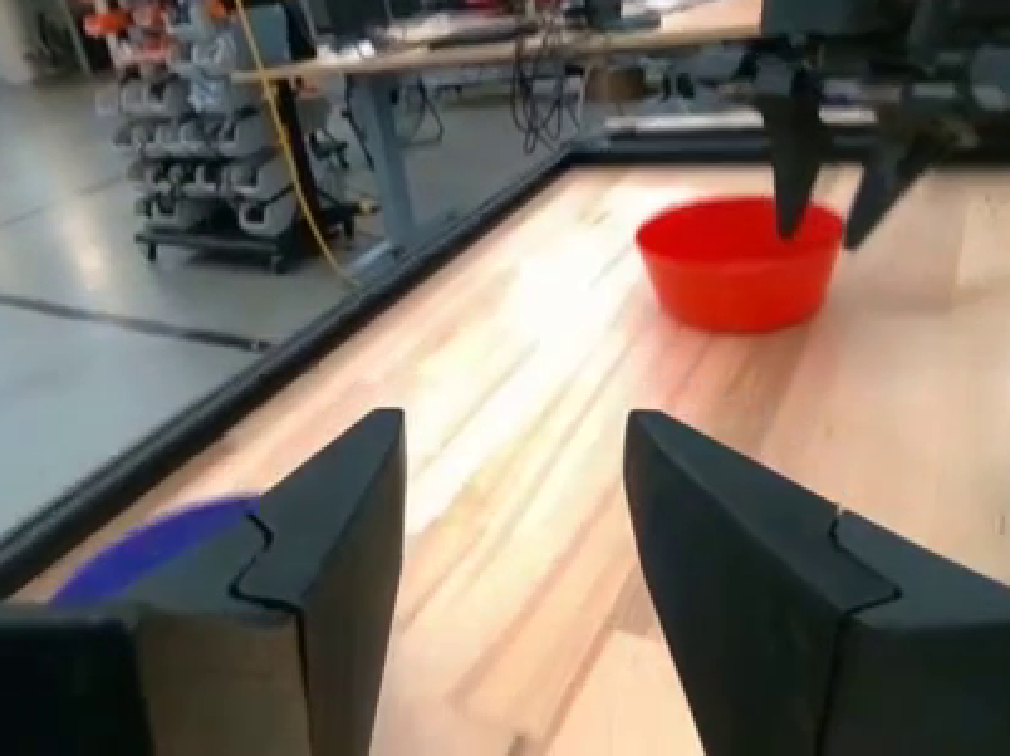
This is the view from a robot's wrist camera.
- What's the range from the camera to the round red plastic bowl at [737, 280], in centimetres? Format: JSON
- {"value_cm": 45.1}
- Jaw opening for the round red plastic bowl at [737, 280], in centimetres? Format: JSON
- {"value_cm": 10.5}
